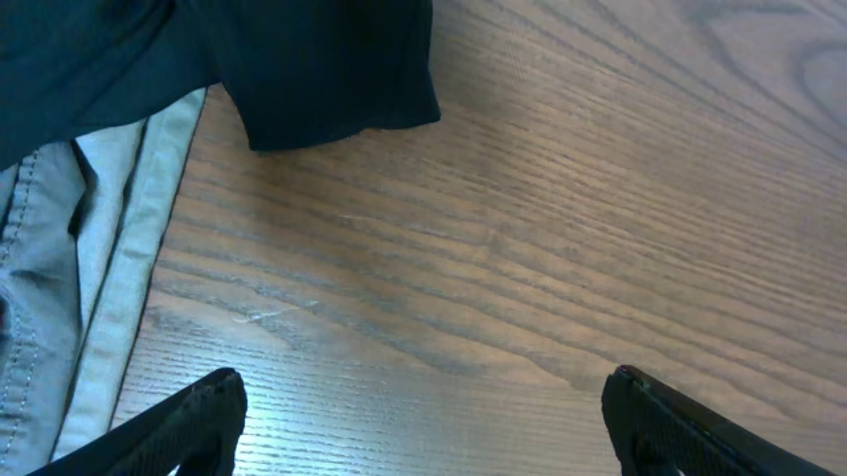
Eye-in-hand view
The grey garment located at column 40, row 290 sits 15.6cm from the gripper's fingertips.
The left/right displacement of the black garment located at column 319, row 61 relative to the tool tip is 4.5cm left.
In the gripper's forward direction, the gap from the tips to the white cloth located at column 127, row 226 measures 9.3cm.
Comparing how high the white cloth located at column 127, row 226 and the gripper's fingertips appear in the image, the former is higher.
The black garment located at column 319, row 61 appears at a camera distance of 18.3cm.
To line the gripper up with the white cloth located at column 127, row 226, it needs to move 12.6cm left.
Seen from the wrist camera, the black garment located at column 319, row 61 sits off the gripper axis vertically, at 6.0cm up.
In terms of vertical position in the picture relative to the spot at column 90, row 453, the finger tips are further up.
